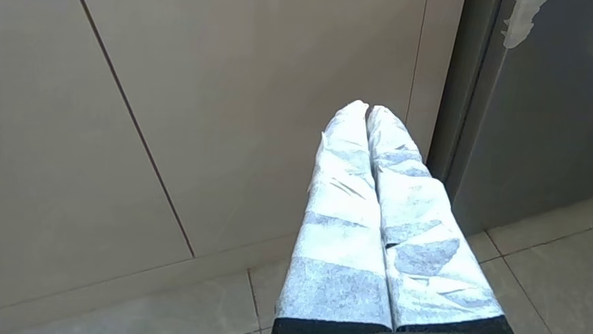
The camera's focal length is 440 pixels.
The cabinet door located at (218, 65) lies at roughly 0.595 meters from the camera.
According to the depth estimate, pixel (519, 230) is 1.126 meters from the camera.
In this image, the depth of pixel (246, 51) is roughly 0.589 meters.
